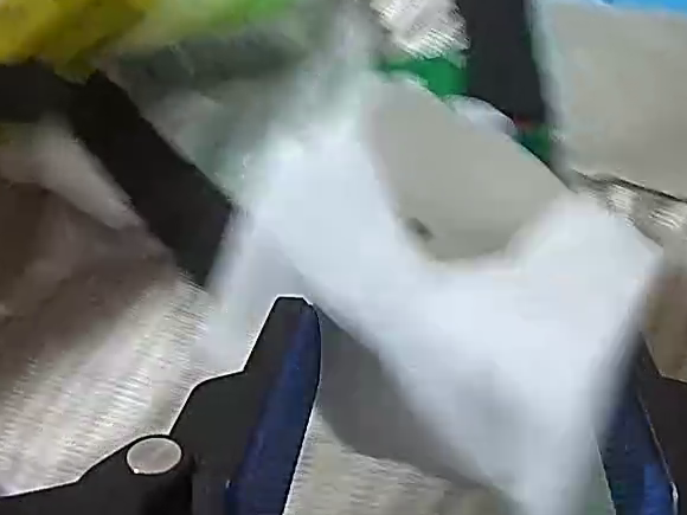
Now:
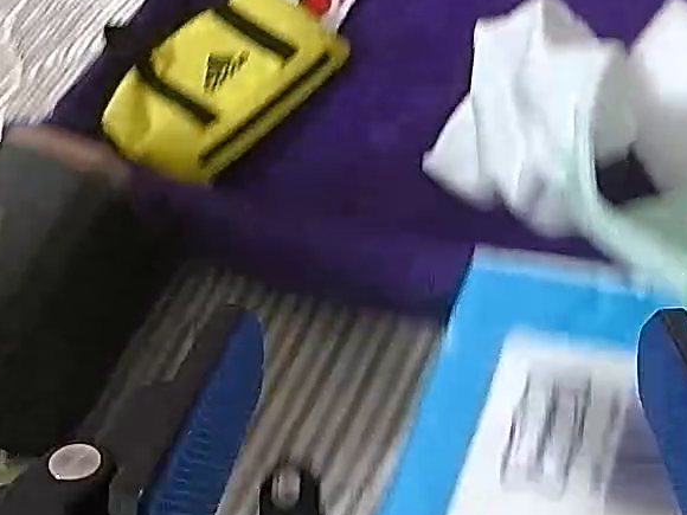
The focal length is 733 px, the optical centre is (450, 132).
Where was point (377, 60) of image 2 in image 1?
out of view
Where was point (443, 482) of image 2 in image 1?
out of view
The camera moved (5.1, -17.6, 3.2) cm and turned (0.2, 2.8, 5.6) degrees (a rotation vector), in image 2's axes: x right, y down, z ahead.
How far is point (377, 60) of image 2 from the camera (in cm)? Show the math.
Same point in image 1: out of view, so can't triangulate
Estimated depth ≈ 33.6 cm
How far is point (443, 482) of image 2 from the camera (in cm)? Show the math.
Same point in image 1: out of view, so can't triangulate
Estimated depth ≈ 15.7 cm
